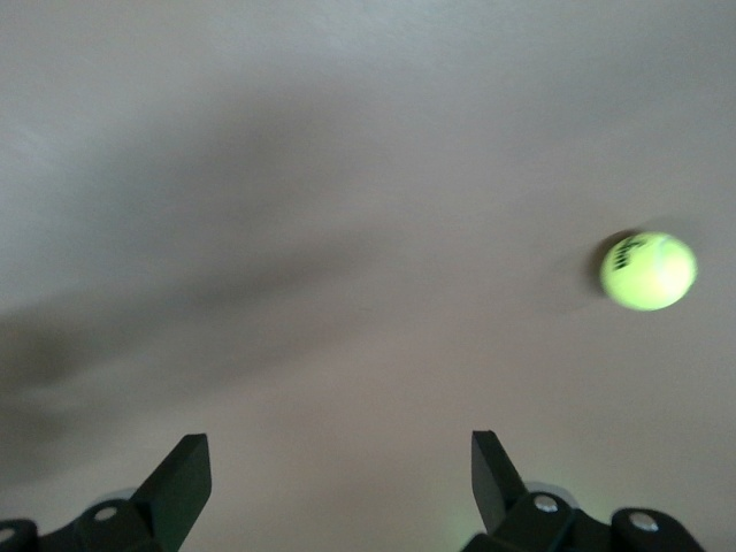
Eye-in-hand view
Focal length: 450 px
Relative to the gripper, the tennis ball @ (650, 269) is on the right.
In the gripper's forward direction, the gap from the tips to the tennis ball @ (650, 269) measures 21.2 centimeters.
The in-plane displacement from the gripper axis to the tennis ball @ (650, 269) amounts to 24.9 centimeters right and 4.2 centimeters up.
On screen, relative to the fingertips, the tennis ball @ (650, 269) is higher.
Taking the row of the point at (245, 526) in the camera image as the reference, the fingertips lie above it.
